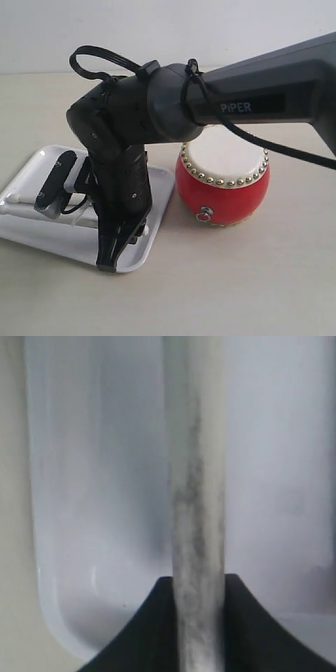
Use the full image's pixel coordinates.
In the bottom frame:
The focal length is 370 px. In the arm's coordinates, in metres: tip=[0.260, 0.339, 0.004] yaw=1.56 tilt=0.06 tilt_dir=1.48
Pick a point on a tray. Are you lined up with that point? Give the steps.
Tray: pixel (105, 486)
Spot straight below the gripper: (197, 606)
Error right in the image ≈ -0.030 m
Error up in the image ≈ 0.035 m
Image right, in the arm's axes = (cos(yaw), sin(yaw)) = (cos(1.56), sin(1.56)) = (0.011, 1.000)
Image up, in the arm's axes = (-sin(yaw), cos(yaw)) = (-1.000, 0.011)
Move = error right · image right + error up · image up = -0.030 · (0.011, 1.000) + 0.035 · (-1.000, 0.011) = (-0.035, -0.030) m
Goal = tip + move = (0.260, 0.339) + (-0.035, -0.030) = (0.225, 0.309) m
Length of the move = √((-0.035)² + (-0.030)²) = 0.046 m
Lined up (within 0.02 m)? 0.046 ≥ 0.02, so no
